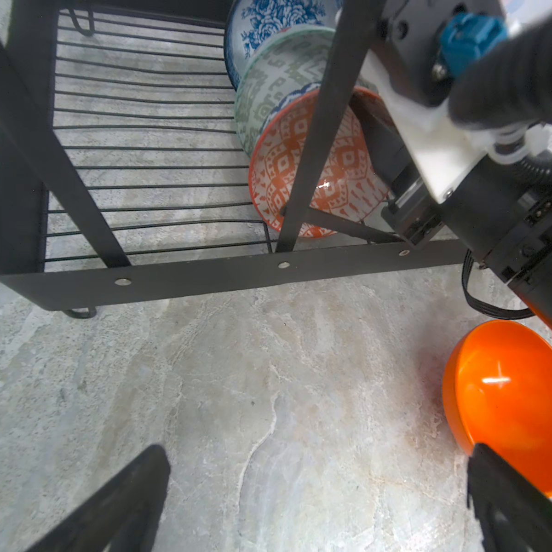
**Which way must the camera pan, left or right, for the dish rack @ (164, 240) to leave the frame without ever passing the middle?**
right

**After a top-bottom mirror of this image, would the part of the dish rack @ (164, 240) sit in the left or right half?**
left

